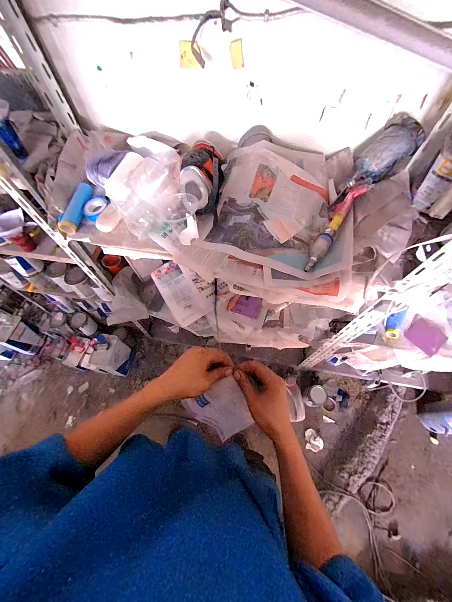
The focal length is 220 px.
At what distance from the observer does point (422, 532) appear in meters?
1.069

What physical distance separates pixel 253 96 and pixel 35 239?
102.7 cm

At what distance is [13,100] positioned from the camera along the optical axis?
2.397 feet

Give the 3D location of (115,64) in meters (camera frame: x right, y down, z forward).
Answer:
(-0.295, -0.633, 0.602)

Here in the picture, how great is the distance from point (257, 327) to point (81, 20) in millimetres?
1014

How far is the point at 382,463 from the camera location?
121.0 centimetres

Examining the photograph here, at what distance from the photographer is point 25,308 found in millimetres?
1804

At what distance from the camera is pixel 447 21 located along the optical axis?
0.447 metres

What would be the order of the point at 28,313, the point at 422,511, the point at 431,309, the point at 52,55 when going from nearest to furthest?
the point at 52,55 < the point at 431,309 < the point at 422,511 < the point at 28,313

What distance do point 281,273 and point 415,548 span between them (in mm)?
1498

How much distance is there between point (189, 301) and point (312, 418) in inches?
40.22

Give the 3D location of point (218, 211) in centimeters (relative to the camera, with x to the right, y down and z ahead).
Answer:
(-2.0, -24.5, 61.6)

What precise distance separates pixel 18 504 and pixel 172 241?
20.21 inches

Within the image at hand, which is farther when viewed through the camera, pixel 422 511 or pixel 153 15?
pixel 422 511

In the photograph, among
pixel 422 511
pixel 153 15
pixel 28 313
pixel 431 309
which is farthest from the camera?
pixel 28 313

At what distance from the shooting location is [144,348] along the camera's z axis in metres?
1.603

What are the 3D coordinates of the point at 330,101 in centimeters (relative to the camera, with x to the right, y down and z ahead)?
(27.3, -52.1, 58.7)

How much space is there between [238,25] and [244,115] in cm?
16.5

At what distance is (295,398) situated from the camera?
1.127 meters

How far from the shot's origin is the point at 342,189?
0.642 metres

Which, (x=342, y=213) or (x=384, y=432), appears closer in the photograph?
(x=342, y=213)

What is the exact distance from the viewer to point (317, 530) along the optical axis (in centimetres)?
31.9
